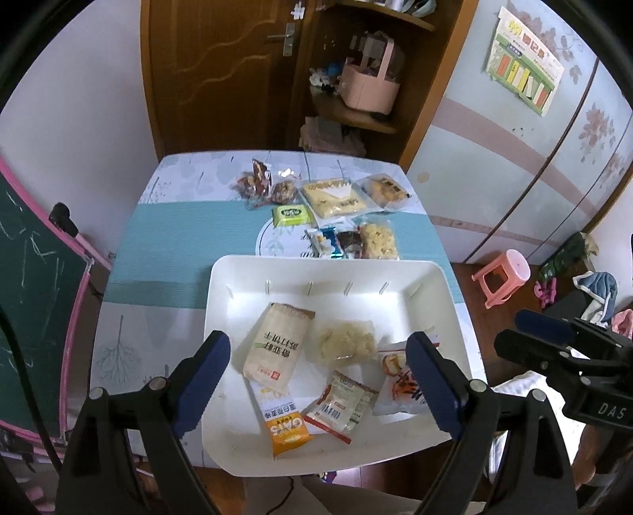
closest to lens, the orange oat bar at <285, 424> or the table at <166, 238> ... the orange oat bar
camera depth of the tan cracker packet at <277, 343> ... 0.29 metres
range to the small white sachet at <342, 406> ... 0.27 metres
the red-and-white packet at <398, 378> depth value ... 0.27 metres
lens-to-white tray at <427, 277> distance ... 0.35 metres
